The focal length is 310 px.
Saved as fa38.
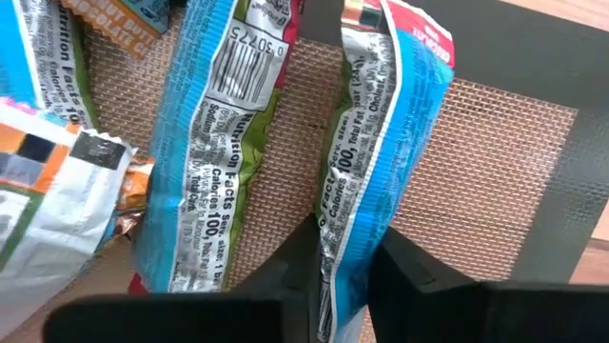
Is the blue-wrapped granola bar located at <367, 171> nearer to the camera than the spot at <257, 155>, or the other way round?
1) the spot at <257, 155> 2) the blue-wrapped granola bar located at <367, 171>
2
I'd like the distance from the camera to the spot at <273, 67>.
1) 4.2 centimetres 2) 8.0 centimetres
2
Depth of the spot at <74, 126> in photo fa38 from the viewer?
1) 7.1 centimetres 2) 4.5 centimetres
1
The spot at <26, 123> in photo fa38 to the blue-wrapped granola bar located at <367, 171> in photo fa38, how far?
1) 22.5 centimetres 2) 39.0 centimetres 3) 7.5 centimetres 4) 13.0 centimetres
3
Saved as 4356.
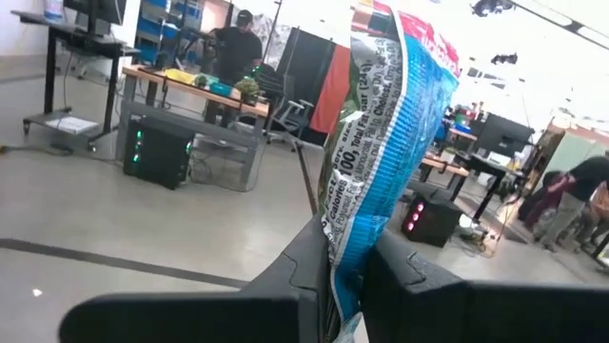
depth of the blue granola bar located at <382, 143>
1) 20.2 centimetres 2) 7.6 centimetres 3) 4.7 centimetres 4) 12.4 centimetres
2
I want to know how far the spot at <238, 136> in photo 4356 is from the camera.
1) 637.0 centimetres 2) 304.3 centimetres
2
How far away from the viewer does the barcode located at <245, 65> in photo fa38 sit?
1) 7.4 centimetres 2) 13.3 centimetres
1
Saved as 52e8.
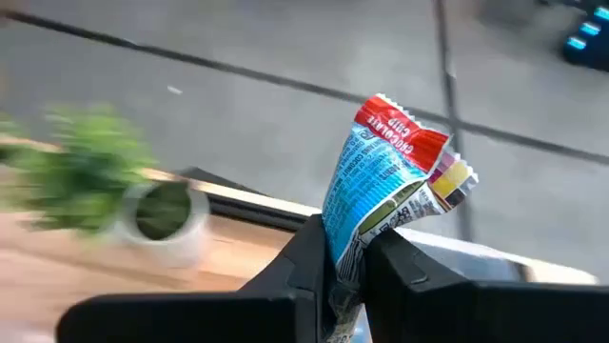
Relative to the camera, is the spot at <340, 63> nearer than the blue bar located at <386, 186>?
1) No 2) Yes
1
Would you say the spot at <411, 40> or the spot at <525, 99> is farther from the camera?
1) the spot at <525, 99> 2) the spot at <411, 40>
2
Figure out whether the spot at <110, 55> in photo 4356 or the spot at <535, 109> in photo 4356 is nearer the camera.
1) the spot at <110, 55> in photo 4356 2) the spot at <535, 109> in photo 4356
1
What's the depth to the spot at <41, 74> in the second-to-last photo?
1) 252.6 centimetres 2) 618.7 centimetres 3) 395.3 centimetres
3
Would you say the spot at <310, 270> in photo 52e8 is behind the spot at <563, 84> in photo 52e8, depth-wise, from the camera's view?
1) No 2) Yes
1
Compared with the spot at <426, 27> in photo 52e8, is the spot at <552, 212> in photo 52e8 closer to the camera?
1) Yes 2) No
1
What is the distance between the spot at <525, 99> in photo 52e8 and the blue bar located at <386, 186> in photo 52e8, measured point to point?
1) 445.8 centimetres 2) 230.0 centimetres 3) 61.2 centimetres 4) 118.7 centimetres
2
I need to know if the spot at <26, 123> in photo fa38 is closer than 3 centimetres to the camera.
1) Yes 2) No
2
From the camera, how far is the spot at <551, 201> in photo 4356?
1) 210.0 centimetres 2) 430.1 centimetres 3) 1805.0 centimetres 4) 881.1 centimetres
2
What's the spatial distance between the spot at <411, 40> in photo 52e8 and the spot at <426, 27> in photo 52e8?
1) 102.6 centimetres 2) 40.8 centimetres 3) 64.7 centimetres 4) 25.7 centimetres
4
